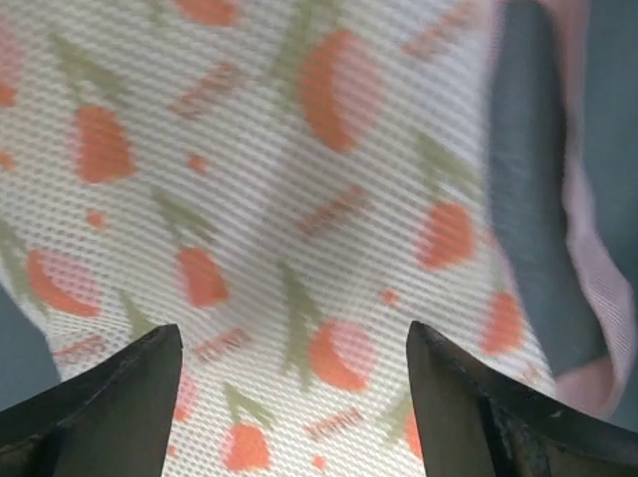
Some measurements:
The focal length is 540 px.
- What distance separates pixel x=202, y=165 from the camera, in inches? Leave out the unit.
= 6.1
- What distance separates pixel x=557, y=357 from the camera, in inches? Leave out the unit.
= 8.9
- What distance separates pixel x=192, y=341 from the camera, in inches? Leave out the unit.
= 6.7
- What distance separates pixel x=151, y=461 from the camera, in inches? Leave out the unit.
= 4.5
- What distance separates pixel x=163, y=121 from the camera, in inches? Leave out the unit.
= 5.9
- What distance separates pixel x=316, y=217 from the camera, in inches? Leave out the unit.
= 6.2
